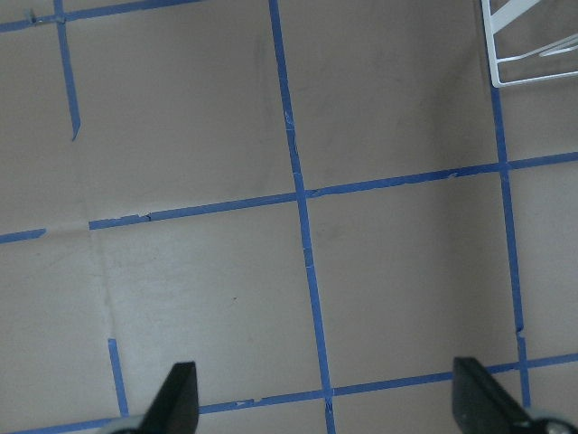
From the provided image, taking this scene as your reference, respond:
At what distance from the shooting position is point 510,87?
0.481m

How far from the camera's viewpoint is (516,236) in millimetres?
493

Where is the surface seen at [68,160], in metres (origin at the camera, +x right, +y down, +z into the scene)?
(-0.263, -0.062, 0.484)

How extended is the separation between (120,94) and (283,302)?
1.005 ft

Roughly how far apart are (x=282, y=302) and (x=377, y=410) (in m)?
0.177

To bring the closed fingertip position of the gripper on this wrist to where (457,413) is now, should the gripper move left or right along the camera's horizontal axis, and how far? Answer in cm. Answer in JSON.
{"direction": "right", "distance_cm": 4.5}

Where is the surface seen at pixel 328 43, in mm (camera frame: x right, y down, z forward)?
(39, -195, 477)

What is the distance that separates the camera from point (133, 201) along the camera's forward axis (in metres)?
0.488

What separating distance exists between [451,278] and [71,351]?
1.516 ft

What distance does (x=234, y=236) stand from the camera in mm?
491

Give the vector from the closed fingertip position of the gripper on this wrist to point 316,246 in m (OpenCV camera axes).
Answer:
(0.016, -0.022, 0.333)

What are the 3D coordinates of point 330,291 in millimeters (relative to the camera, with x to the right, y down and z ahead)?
(43, 92, 497)

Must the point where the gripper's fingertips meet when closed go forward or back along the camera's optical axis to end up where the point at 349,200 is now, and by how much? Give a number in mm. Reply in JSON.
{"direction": "forward", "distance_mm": 330}

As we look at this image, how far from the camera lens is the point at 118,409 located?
50.5 cm

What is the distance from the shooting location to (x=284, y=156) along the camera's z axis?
0.485 meters

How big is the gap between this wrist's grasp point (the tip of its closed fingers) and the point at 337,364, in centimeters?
36.6

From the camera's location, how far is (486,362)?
504 millimetres

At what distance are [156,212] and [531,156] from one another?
0.443 meters

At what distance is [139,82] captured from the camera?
0.479 metres

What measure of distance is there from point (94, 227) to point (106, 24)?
23.2cm

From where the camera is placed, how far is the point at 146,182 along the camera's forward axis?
19.15 inches

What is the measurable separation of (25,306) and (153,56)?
332 mm
